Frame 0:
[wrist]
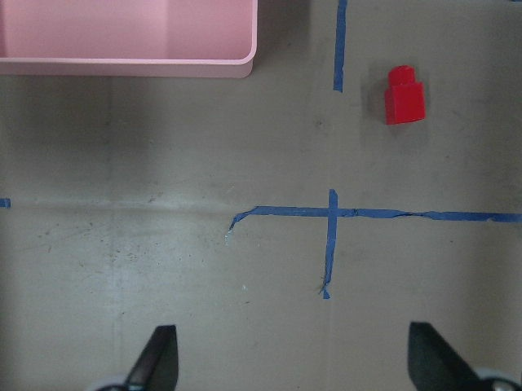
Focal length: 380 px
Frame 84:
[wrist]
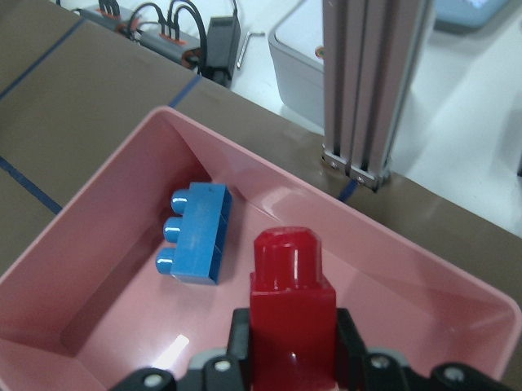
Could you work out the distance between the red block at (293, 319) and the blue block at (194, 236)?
24.3 centimetres
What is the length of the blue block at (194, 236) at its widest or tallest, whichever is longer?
9.9 centimetres
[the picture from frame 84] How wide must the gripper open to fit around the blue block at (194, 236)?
6.1 centimetres
